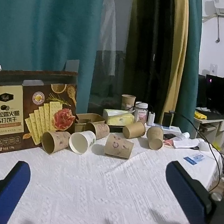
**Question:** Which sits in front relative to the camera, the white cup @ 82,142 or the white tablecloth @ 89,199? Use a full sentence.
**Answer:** In the comparison between the white cup @ 82,142 and the white tablecloth @ 89,199, the closer to the camera is the white tablecloth.

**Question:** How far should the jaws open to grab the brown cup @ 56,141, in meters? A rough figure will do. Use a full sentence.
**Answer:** The brown cup @ 56,141 is roughly 0.06 meters across.

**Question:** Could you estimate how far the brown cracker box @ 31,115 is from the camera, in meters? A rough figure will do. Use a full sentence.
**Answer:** In this image, the depth of the brown cracker box @ 31,115 is roughly 0.49 meters.

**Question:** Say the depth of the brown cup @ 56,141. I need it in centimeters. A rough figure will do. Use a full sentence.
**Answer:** The camera sees the brown cup @ 56,141 at a depth of 49 centimeters.

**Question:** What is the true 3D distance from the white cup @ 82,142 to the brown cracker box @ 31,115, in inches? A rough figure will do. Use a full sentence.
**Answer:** The distance from the white cup @ 82,142 to the brown cracker box @ 31,115 is 8 inches.

